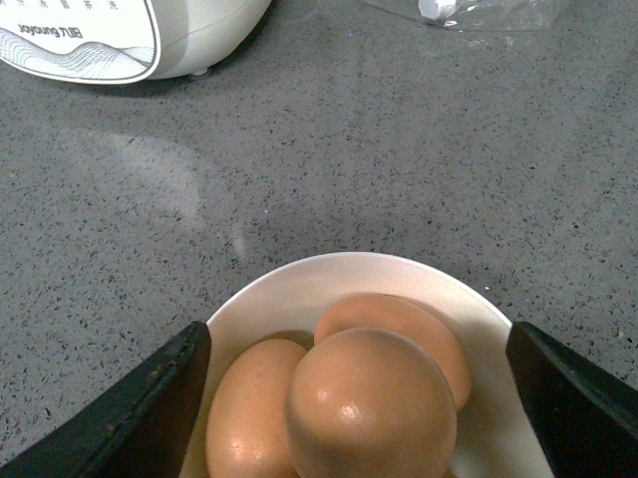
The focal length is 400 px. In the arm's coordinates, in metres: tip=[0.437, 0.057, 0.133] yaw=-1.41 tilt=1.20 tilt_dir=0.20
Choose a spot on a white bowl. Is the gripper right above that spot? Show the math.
White bowl: pixel (284, 303)
Going straight down, the gripper lands at: (351, 332)
Gap right in the image ~ -0.023 m
Gap up in the image ~ 0.027 m
Image right, in the arm's axes = (cos(yaw), sin(yaw)) = (cos(-1.41), sin(-1.41)) = (0.160, -0.987)
Image up, in the arm's axes = (-sin(yaw), cos(yaw)) = (0.987, 0.160)
Move = gap right * image right + gap up * image up = -0.023 * (0.160, -0.987) + 0.027 * (0.987, 0.160) = (0.023, 0.027) m
New position = tip + move = (0.437, 0.057) + (0.023, 0.027) = (0.460, 0.084) m
Length of the move = sqrt(0.023**2 + 0.027**2) = 0.035 m
Lined up (within 0.02 m)? 0.035 >= 0.02, so no
